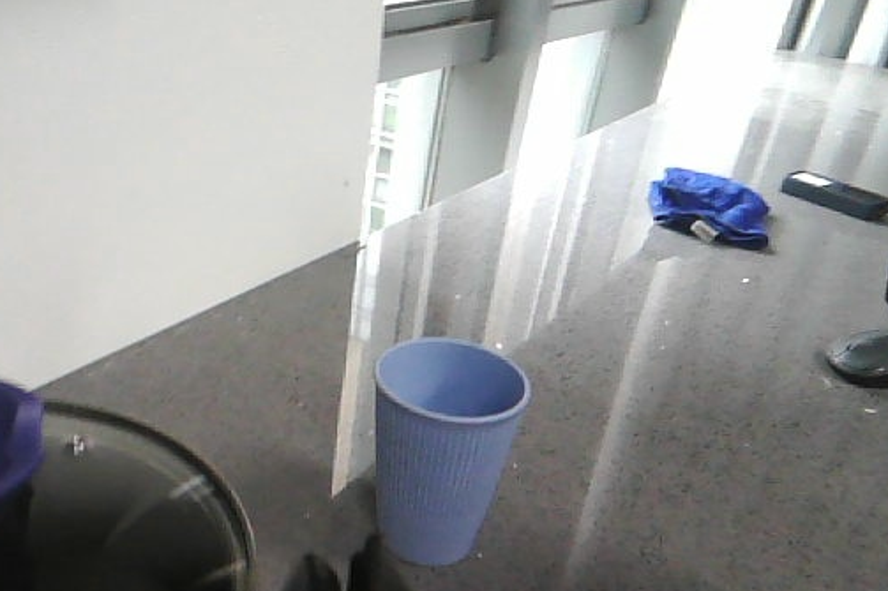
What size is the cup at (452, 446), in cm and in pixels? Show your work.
Physical size ~ 12.4 cm
Opposite edges: (452, 339), (452, 561)
Size in the image = 561 - 339 = 222 px
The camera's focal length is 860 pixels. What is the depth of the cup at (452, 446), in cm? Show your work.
Distance from the camera = focal length * physical size / size in the image = 860 * 12.4 / 222 = 48.0 cm
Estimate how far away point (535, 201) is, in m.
1.04
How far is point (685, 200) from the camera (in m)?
1.00
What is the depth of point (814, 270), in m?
0.92
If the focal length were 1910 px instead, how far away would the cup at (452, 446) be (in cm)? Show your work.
Distance from the camera = focal length * physical size / size in the image = 1910 * 12.4 / 222 = 106.7 cm
